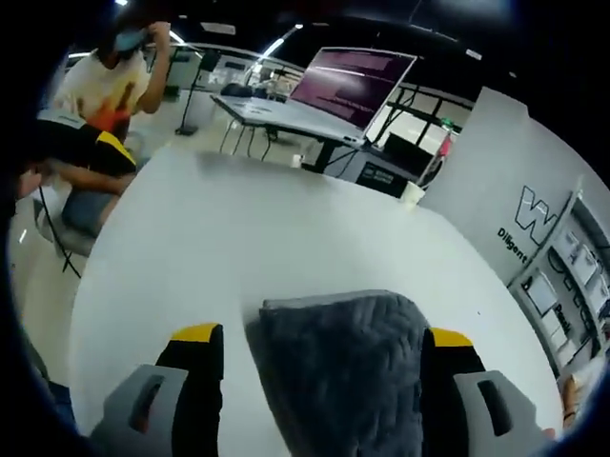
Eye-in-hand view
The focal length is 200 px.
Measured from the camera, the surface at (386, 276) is 28 centimeters away.
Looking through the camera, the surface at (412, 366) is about 14 centimeters away.
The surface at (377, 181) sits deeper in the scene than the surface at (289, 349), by 212 centimeters.
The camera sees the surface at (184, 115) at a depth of 234 centimeters.
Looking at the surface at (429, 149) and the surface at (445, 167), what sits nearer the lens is the surface at (445, 167).
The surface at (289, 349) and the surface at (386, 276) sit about 20 centimeters from each other.
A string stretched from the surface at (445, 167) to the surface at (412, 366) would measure 279 centimeters.
